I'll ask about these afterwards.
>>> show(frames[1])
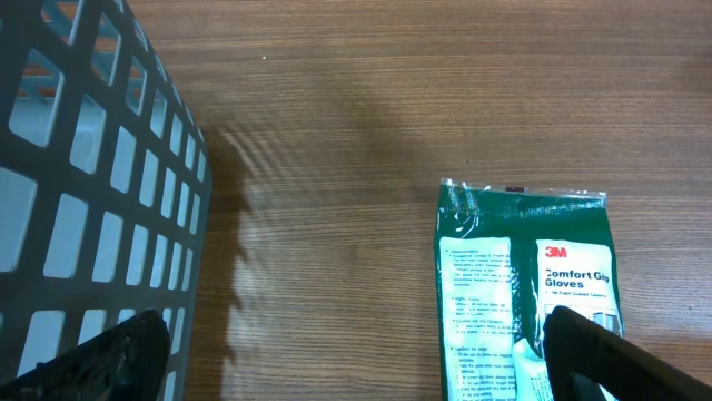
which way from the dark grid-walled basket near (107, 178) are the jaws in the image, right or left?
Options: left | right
right
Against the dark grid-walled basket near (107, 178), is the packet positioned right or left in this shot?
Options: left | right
right
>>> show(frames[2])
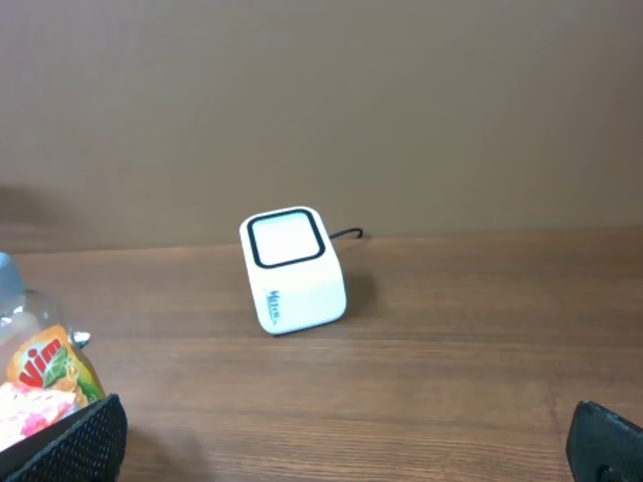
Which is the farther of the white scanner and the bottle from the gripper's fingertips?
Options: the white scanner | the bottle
the white scanner
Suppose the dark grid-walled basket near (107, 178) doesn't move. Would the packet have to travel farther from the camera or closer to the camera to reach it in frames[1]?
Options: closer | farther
closer
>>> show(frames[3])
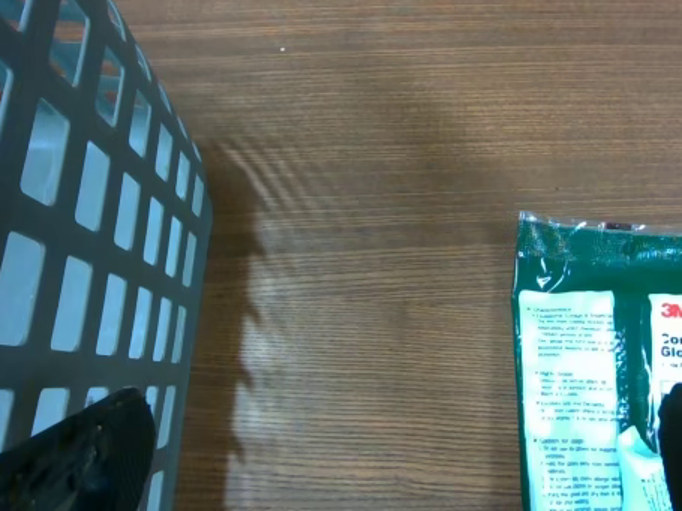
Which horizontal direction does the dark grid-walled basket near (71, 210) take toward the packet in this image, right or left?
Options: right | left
right
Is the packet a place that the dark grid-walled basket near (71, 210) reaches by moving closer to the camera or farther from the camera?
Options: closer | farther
farther
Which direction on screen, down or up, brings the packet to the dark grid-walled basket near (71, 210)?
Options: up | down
up
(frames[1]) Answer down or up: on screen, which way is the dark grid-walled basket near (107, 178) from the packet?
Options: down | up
up
